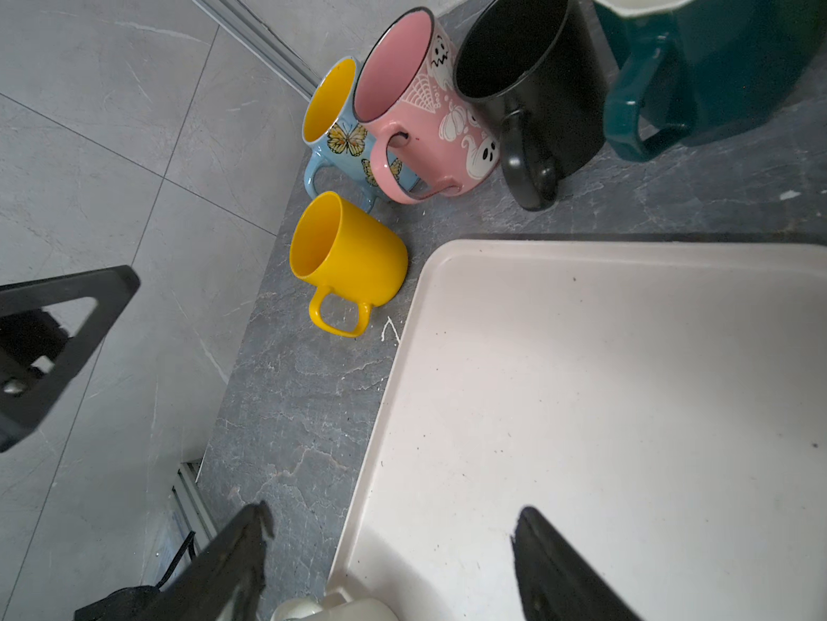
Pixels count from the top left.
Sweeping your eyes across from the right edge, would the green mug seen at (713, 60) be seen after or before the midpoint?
before
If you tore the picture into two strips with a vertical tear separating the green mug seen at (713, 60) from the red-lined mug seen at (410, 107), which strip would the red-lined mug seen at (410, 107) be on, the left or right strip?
left
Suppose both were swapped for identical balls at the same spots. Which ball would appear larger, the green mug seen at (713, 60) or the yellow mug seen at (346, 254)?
the green mug
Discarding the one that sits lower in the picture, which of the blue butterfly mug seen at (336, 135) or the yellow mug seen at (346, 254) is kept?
the blue butterfly mug
